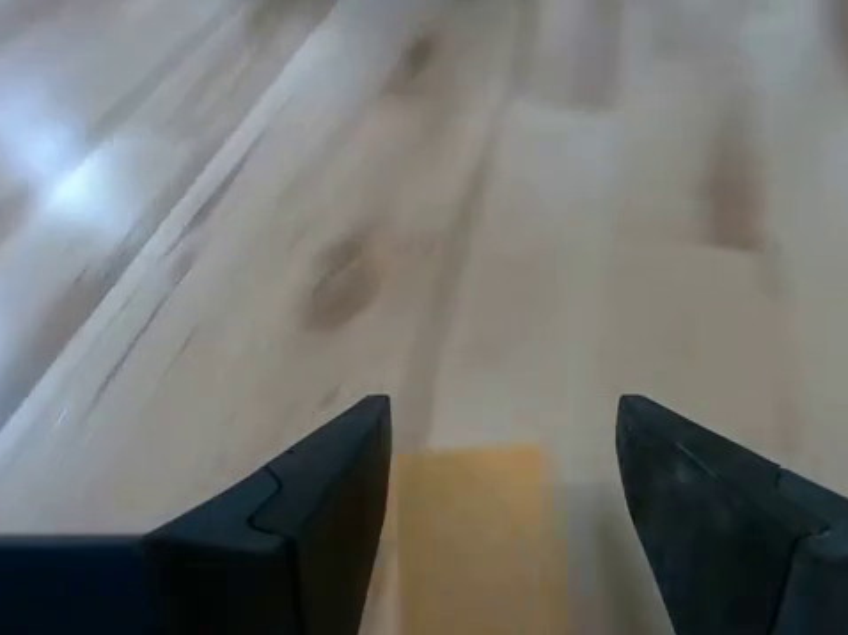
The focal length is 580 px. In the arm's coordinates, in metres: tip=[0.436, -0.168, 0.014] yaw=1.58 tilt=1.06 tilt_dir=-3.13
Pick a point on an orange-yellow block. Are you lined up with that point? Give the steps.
Orange-yellow block: at (472, 531)
Going straight down, the gripper lands at: (506, 468)
Error right in the picture ~ -0.008 m
Error up in the picture ~ -0.013 m
Picture right, in the arm's axes = (cos(yaw), sin(yaw)) = (cos(1.58), sin(1.58)) = (-0.009, 1.000)
Picture up, in the arm's axes = (-sin(yaw), cos(yaw)) = (-1.000, -0.009)
Move = error right * picture right + error up * picture up = -0.008 * (-0.009, 1.000) + (-0.013) * (-1.000, -0.009) = (0.013, -0.008) m
New position = tip + move = (0.436, -0.168) + (0.013, -0.008) = (0.449, -0.176) m
Length of the move = sqrt(0.013**2 + (-0.008)**2) = 0.015 m
Lined up (within 0.02 m)? 0.015 < 0.02, so yes
